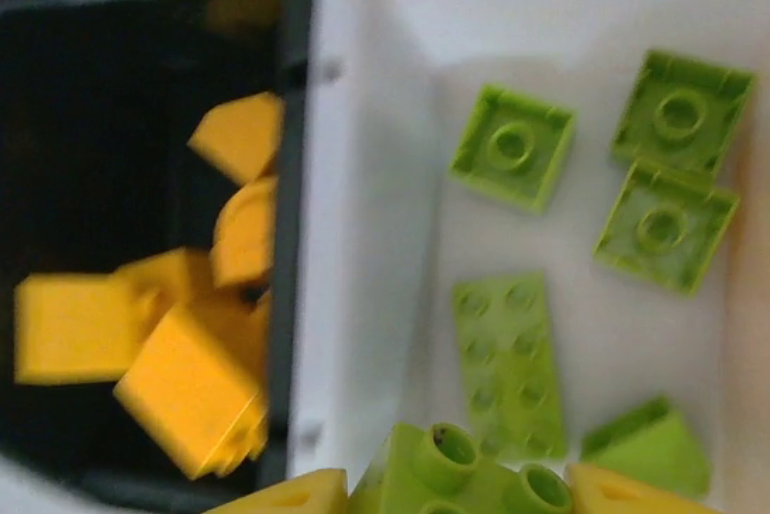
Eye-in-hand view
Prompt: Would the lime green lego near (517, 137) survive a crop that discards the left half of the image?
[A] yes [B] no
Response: [A] yes

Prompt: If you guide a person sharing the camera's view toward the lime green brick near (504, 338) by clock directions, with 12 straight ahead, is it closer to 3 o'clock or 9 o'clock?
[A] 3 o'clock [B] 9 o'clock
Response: [A] 3 o'clock

